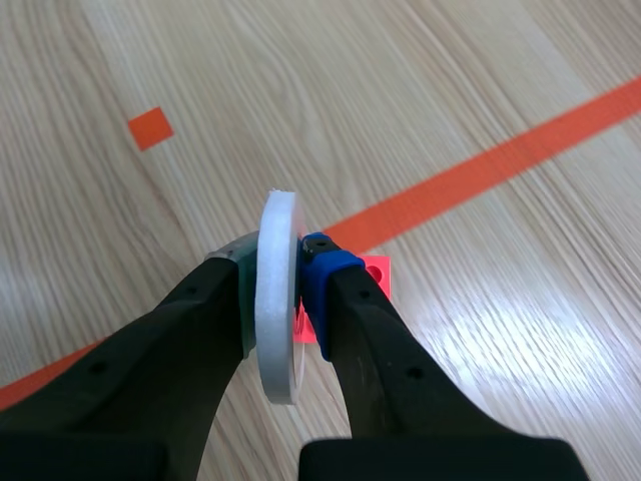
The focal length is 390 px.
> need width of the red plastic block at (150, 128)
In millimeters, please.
Around 19 mm.
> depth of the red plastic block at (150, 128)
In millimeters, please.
Around 209 mm.
